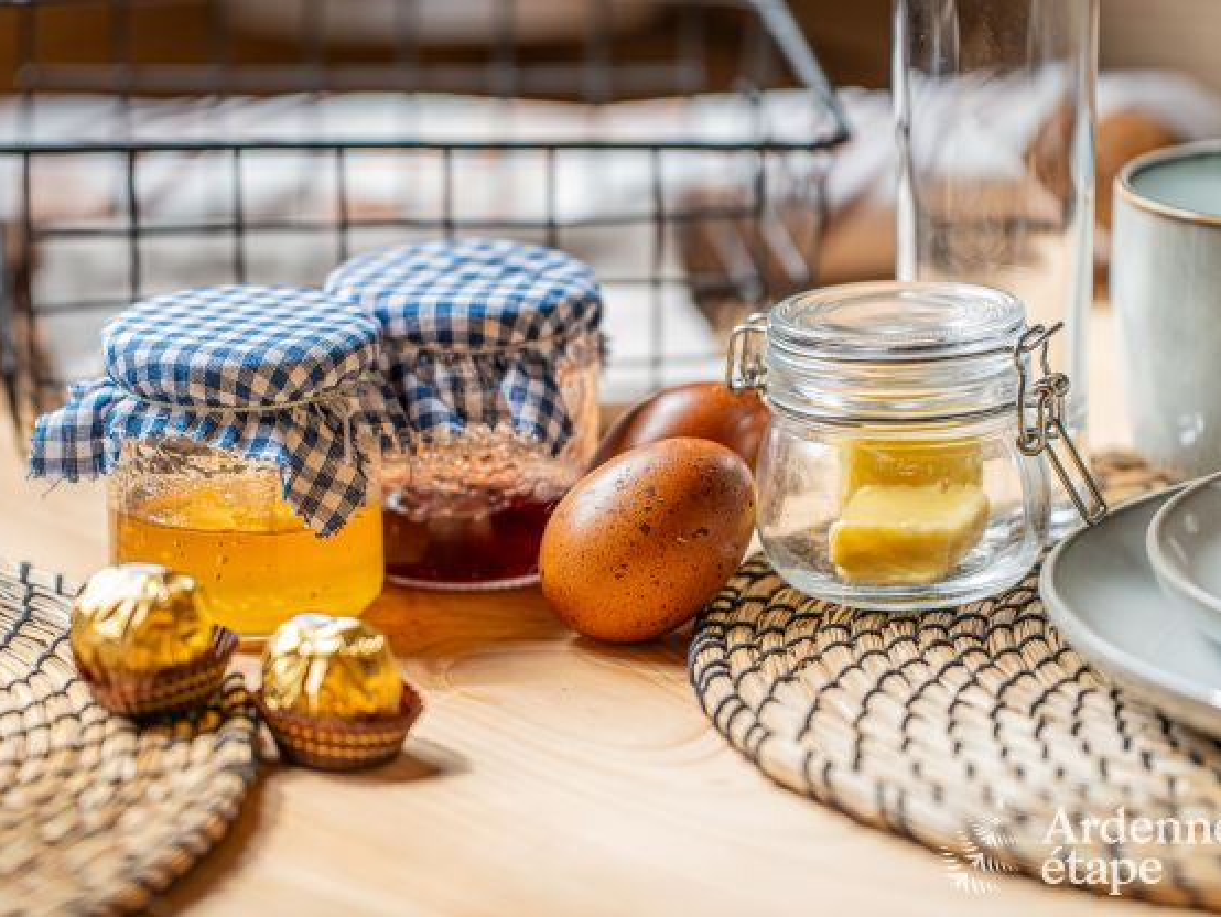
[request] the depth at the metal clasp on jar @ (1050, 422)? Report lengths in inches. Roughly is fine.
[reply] 32 inches.
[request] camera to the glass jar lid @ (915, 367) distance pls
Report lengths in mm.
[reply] 790 millimetres.
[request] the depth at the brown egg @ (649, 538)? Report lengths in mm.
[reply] 792 millimetres.
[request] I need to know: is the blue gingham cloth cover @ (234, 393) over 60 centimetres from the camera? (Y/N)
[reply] Y.
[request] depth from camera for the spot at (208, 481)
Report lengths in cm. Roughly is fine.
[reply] 81 centimetres.
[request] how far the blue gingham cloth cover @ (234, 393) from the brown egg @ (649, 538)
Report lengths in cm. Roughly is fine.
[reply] 11 centimetres.
